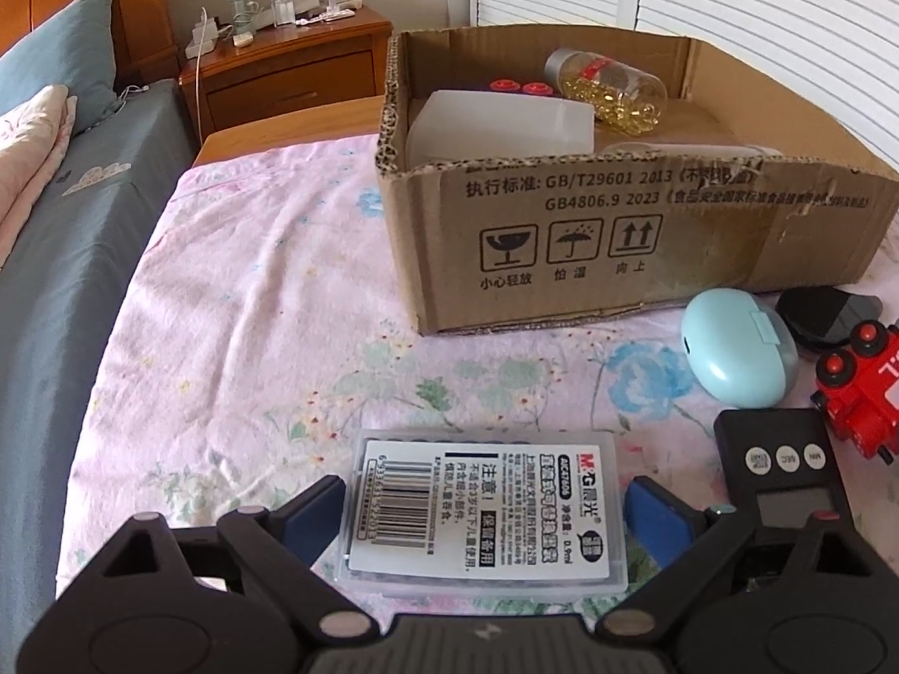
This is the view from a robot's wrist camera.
Looking at the mint green case and the white container, the camera sits closer to the mint green case.
Looking at the cardboard box and the white barcode label, the camera sits closer to the white barcode label.
distance from the mint green case near (736, 348) to the black timer near (782, 484) is roughly 0.054 meters
Between the red toy block near (882, 387) and the white barcode label near (484, 516), the distance is 0.154 meters.
